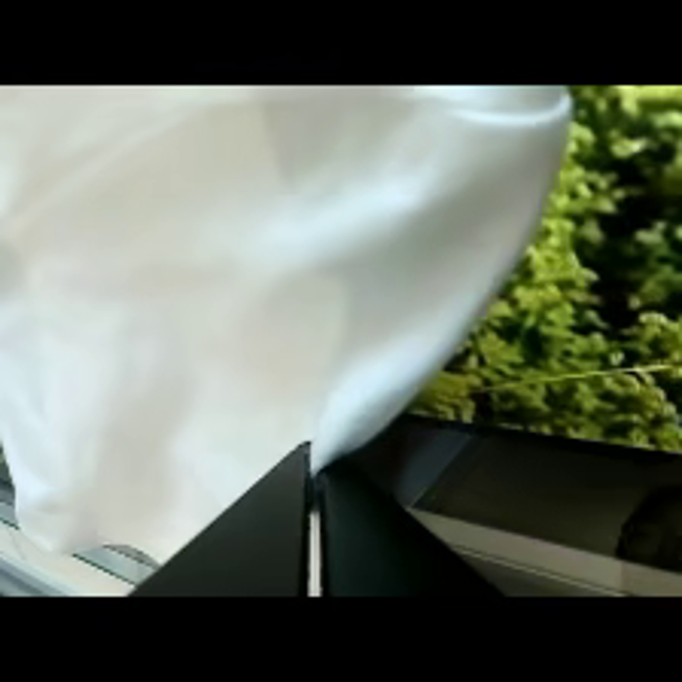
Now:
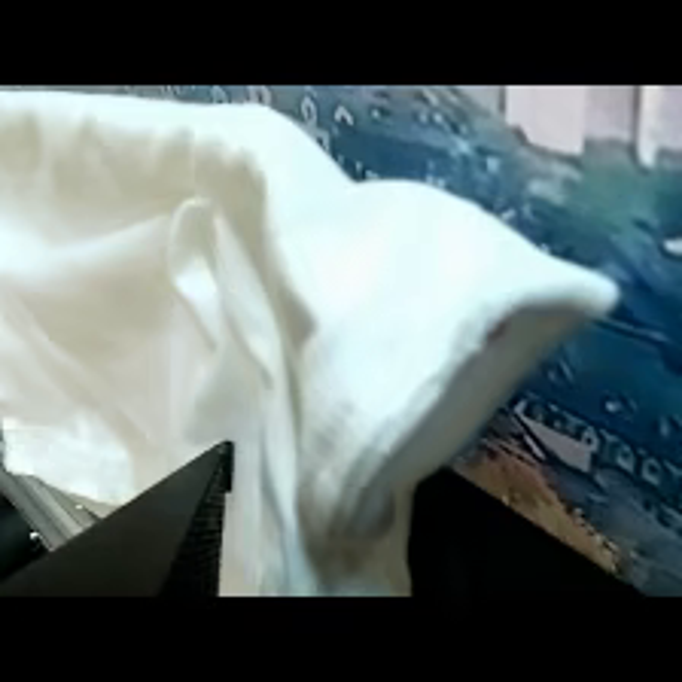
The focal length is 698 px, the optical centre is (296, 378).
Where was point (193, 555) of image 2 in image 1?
on the gripper
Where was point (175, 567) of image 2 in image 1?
on the gripper
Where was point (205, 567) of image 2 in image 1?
on the gripper
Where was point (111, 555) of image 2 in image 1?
on the gripper
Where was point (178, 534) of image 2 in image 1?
on the gripper
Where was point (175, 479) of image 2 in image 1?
on the gripper
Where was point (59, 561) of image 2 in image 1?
on the gripper
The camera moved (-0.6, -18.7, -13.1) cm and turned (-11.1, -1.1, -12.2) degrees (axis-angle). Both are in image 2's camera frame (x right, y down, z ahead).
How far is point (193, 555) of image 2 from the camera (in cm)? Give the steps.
In image 1: it moves with the camera, so can't triangulate
Estimated depth ≈ 13.1 cm
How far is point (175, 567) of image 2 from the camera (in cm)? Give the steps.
In image 1: it moves with the camera, so can't triangulate
Estimated depth ≈ 12.0 cm
